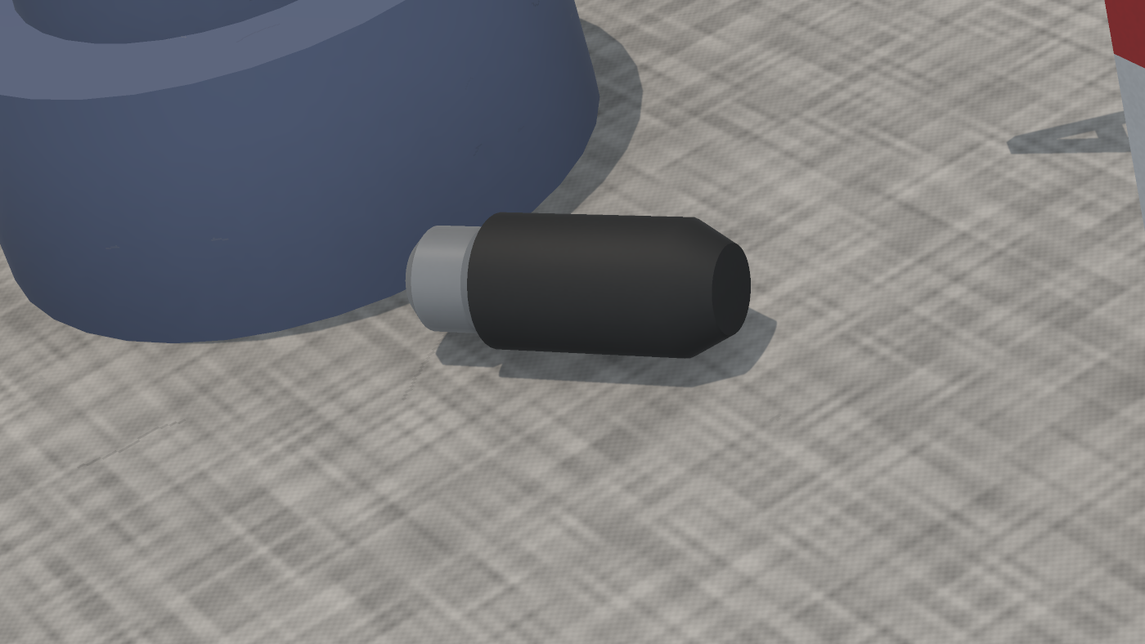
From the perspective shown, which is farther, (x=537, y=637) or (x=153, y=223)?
(x=153, y=223)

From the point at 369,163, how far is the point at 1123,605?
156 millimetres

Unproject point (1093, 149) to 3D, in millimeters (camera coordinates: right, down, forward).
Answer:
(84, -28, 497)

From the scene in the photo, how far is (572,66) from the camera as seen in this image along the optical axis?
1.754 ft

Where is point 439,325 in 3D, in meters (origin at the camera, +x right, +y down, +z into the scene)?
(-0.021, 0.001, 0.488)

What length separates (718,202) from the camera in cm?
51.2

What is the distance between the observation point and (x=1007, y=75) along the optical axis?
1.717ft

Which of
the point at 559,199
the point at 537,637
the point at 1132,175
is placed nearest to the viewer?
the point at 537,637

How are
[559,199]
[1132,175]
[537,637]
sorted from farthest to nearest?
1. [559,199]
2. [1132,175]
3. [537,637]

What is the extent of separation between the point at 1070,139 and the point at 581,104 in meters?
0.087

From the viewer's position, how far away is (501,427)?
0.473 meters

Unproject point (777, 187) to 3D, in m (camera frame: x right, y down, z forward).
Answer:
(0.034, -0.022, 0.512)

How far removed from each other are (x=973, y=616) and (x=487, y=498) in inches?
3.27

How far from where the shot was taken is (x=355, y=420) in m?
0.485

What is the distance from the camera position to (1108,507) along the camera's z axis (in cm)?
42.1

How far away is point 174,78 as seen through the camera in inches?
19.31

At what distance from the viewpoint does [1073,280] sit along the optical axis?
0.468m

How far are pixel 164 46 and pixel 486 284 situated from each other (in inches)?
2.75

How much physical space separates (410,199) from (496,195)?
17 mm

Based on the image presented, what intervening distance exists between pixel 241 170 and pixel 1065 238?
0.131 meters

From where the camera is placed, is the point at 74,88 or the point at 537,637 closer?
the point at 537,637

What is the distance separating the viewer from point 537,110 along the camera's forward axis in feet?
1.712
